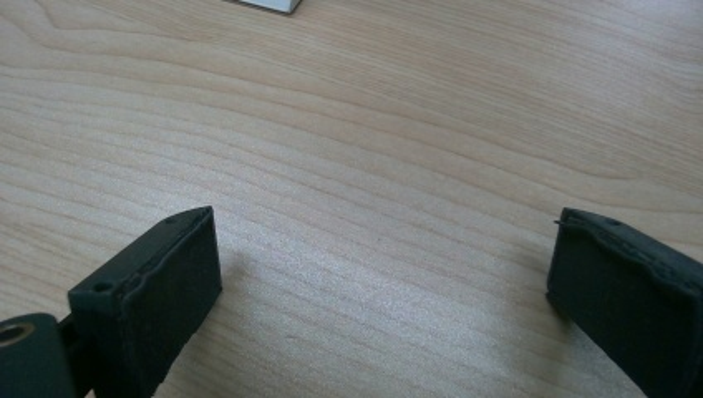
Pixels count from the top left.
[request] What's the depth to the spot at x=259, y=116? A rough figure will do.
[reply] Around 13 centimeters
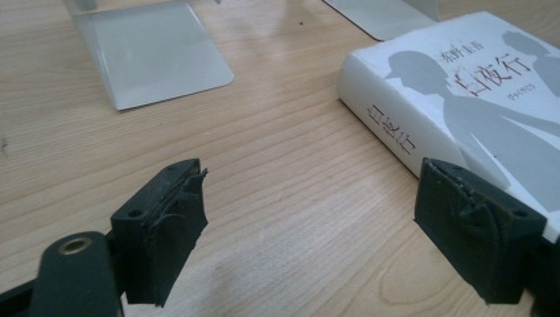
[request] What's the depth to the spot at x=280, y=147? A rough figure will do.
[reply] Around 18 centimeters
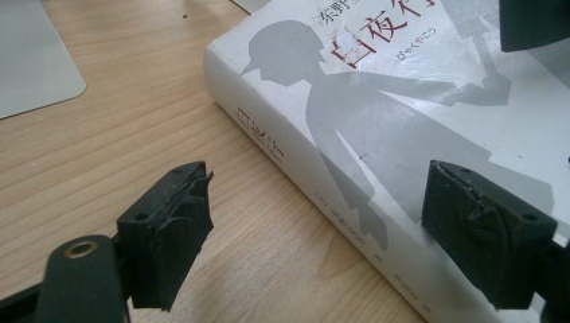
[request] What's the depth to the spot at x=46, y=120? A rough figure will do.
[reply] Around 16 centimeters
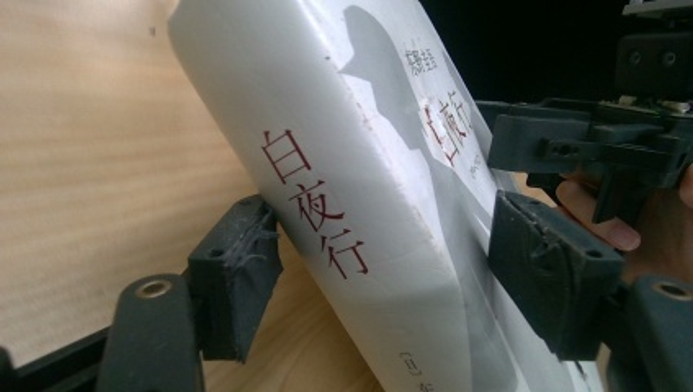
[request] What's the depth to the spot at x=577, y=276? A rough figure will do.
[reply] Around 6 centimeters
